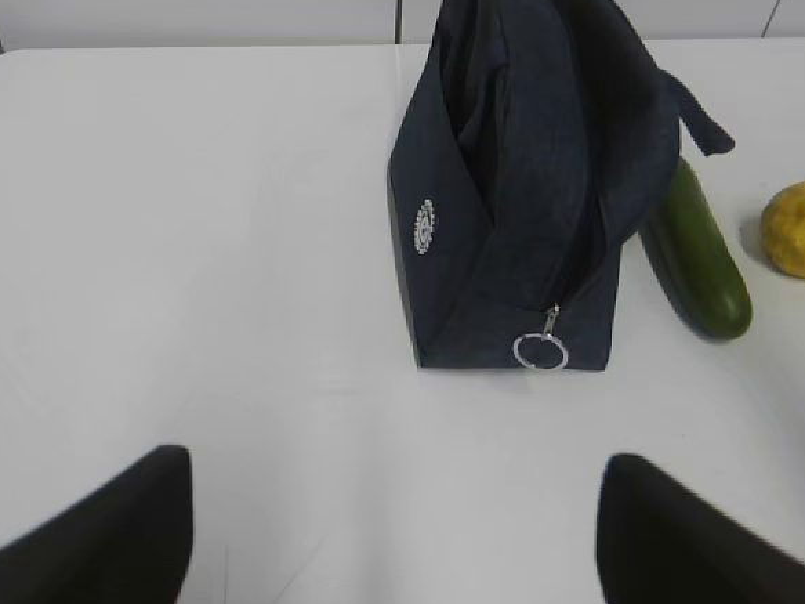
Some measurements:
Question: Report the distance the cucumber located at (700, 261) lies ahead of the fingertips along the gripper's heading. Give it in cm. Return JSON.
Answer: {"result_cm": 24.4}

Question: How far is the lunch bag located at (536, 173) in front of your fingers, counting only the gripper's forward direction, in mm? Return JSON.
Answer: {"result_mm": 164}

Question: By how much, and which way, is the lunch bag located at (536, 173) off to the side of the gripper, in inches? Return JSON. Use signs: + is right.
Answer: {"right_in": 2.2}

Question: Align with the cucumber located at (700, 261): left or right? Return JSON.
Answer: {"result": "right"}

